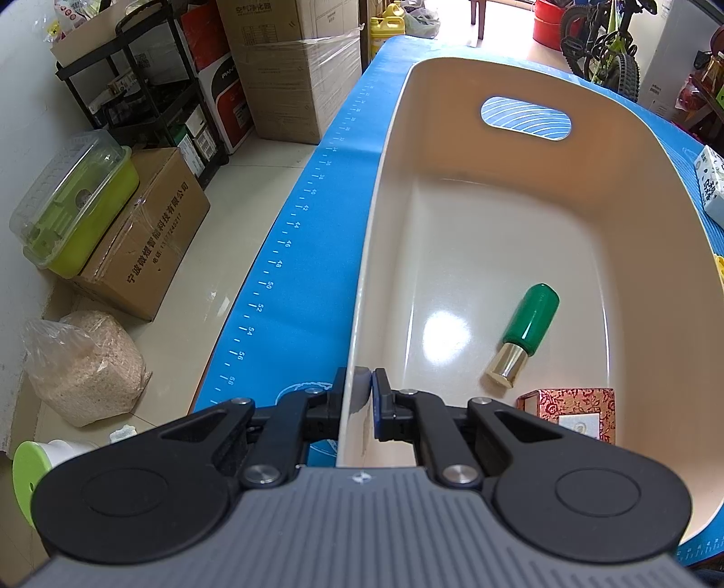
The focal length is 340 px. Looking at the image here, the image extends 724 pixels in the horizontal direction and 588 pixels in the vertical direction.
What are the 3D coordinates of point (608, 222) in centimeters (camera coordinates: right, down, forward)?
(22.0, -6.5, 23.8)

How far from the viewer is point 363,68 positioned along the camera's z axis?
1.059 metres

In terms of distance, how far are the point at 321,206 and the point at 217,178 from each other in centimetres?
82.8

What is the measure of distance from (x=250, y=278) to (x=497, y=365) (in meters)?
0.192

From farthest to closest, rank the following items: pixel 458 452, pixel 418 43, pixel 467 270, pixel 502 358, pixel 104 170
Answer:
1. pixel 104 170
2. pixel 418 43
3. pixel 467 270
4. pixel 502 358
5. pixel 458 452

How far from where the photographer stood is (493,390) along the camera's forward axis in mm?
205

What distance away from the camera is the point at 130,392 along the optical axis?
602 mm

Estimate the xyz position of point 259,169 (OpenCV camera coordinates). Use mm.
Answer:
(-315, -379, 939)

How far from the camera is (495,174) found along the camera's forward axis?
0.275 meters

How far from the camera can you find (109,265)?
1.840ft

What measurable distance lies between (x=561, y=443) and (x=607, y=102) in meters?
0.271

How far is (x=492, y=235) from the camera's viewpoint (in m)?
0.260

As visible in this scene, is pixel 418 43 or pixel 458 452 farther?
pixel 418 43

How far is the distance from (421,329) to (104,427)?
2.782 ft

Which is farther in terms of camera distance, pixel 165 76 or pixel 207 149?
pixel 207 149

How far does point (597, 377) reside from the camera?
0.661 feet

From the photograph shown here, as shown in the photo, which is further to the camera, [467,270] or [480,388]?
[467,270]

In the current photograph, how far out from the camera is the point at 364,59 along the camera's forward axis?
104.3cm

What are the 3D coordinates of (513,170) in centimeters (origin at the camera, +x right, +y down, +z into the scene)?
(13.5, -11.2, 26.8)

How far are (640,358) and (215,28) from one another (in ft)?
3.523

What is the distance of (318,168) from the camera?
0.304 metres

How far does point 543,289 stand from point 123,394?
0.796 m

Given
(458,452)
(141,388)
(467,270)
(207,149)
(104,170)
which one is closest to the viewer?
(458,452)
